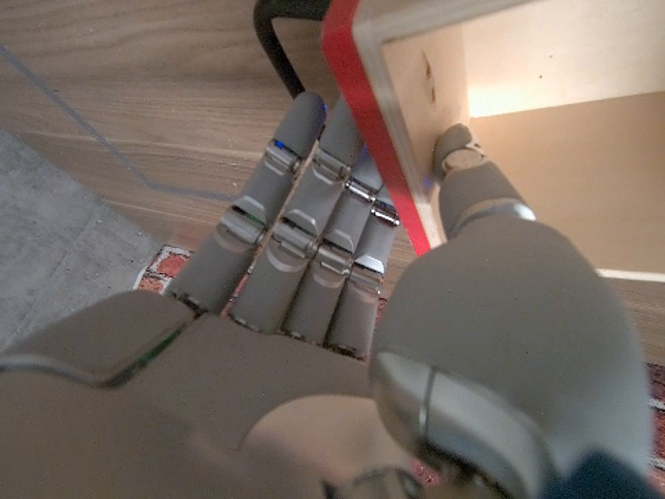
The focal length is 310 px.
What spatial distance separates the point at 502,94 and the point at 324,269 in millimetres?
132

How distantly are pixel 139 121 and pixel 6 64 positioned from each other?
0.15m

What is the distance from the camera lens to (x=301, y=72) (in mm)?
217

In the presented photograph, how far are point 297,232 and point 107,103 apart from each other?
34.5 cm

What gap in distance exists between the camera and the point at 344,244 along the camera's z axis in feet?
0.38

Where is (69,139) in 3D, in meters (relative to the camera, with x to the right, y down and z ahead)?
(-0.367, -0.141, 0.442)

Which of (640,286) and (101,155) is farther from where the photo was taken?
(101,155)

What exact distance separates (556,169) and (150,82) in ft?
1.04

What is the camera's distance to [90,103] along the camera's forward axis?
34.3 cm

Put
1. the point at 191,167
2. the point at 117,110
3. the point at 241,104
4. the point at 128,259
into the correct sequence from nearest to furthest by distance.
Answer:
the point at 241,104
the point at 117,110
the point at 191,167
the point at 128,259

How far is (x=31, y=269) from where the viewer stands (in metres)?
0.56

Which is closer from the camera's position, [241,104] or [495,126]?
[495,126]

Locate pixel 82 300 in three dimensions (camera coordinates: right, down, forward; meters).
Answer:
(-0.510, 0.097, 0.634)

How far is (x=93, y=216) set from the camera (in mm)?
631

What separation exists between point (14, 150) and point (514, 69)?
2.323 feet

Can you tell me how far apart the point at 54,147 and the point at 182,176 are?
247 millimetres

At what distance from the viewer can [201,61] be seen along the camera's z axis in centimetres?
24.0

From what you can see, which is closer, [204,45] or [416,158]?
[416,158]

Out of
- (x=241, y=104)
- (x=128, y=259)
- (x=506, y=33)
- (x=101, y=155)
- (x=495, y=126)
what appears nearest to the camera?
(x=506, y=33)

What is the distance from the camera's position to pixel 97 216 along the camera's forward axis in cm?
63.7

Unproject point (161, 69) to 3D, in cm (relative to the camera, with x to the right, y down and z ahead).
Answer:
(-14.2, -13.7, 26.3)

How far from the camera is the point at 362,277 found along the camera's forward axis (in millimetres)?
122

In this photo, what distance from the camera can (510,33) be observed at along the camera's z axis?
0.14 m
